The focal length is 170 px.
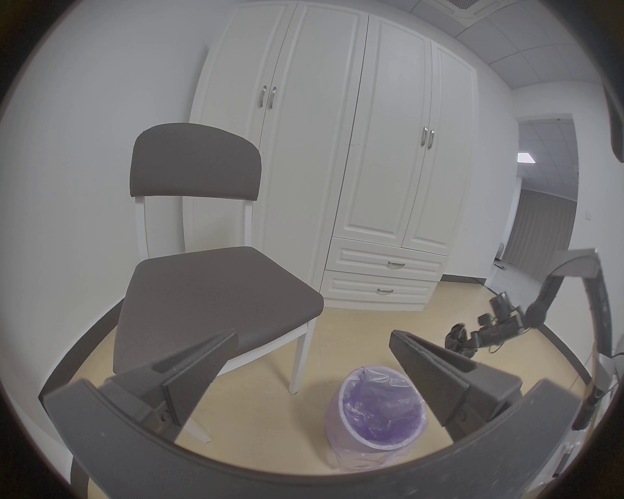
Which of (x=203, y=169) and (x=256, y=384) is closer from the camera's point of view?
(x=203, y=169)

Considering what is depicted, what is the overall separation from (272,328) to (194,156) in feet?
1.534

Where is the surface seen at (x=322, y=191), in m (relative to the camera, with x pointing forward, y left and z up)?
(0.752, -0.054, 0.273)

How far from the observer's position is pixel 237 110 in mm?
593

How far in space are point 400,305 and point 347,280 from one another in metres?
0.460

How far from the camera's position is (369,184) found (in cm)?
74.7

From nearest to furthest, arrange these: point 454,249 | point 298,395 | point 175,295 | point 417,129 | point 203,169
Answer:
1. point 175,295
2. point 203,169
3. point 298,395
4. point 417,129
5. point 454,249

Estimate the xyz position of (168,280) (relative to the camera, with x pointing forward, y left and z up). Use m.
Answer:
(0.291, 0.306, -0.066)

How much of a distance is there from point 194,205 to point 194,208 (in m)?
0.015

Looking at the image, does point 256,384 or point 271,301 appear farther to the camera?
point 256,384

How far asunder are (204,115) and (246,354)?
3.199 ft

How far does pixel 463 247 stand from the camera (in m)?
1.481

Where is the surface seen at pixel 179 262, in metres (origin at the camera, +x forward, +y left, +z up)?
(0.366, 0.339, -0.033)

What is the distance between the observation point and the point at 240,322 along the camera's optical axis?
248mm

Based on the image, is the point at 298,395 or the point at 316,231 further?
the point at 316,231

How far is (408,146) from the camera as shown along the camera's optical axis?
2.219 ft

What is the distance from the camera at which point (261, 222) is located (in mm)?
794

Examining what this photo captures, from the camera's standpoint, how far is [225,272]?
1.226 ft

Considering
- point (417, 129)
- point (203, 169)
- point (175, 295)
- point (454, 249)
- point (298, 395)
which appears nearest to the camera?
point (175, 295)

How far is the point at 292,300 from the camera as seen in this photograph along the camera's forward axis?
32.9cm

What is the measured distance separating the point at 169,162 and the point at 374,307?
1.195 m

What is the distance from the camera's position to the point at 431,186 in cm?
74.8

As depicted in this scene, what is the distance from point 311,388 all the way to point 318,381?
42 mm
